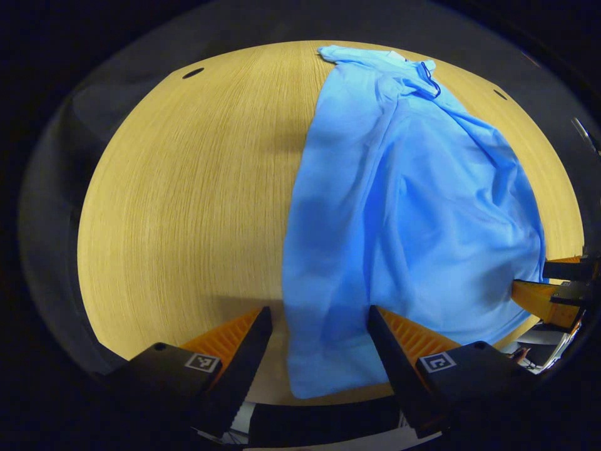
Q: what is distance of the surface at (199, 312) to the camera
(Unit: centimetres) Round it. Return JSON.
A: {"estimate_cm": 15}
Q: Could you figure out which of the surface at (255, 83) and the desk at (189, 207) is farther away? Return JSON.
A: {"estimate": "surface at (255, 83)"}
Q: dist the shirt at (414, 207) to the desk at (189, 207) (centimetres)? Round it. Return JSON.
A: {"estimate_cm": 21}
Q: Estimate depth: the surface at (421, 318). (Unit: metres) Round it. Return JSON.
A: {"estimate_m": 0.13}
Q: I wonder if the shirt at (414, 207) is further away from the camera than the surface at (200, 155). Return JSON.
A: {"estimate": false}
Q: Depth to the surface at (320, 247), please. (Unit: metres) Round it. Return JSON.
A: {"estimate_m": 0.15}
